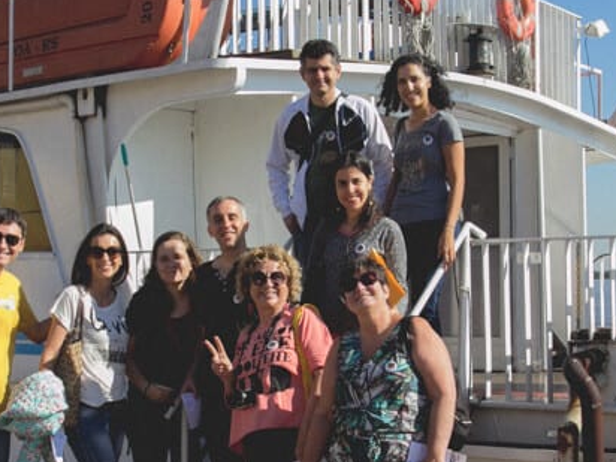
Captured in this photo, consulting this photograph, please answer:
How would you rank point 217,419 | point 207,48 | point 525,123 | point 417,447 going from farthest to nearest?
point 525,123 > point 207,48 > point 217,419 > point 417,447

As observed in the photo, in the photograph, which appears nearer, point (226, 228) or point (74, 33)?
point (226, 228)

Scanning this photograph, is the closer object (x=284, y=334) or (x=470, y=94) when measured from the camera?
(x=284, y=334)

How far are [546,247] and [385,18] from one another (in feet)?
8.13

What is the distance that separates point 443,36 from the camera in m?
8.33

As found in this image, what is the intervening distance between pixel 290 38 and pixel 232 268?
7.47ft

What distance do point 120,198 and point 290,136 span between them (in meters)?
1.93

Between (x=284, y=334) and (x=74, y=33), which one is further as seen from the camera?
(x=74, y=33)

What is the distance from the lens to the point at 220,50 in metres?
7.09

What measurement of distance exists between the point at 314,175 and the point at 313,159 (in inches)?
3.8

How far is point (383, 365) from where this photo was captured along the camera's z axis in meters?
4.66

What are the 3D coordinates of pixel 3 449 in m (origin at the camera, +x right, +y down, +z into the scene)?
(-1.54, 1.11, 5.78)

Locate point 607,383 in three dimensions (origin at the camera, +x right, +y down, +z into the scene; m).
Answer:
(1.51, 0.77, 5.81)

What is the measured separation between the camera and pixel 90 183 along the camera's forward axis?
7.63m

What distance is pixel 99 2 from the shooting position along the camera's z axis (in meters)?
7.67

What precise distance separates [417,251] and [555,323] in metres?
0.89

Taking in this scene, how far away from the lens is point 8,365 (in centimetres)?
582

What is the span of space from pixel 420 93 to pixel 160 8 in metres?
2.12

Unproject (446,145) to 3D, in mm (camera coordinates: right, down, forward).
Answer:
(692, -426, 5833)

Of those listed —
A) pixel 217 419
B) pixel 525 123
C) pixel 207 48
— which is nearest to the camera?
pixel 217 419

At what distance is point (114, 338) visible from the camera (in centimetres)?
604

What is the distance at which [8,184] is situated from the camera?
818cm

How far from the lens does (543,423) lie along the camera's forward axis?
5.86m
